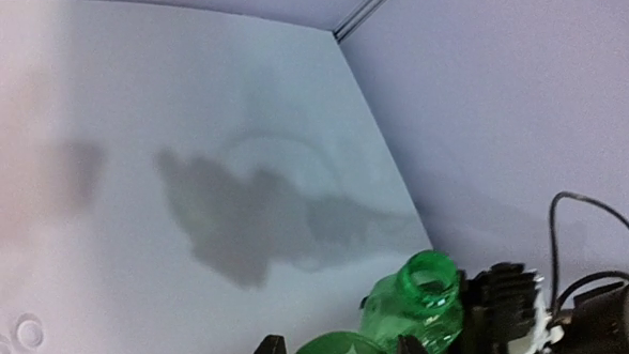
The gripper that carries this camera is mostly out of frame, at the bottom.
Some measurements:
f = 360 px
* **the green bottle near (412,303) L/R of the gripper:** Right.
* **distance from camera to the green bottle near (412,303):** 16 cm.
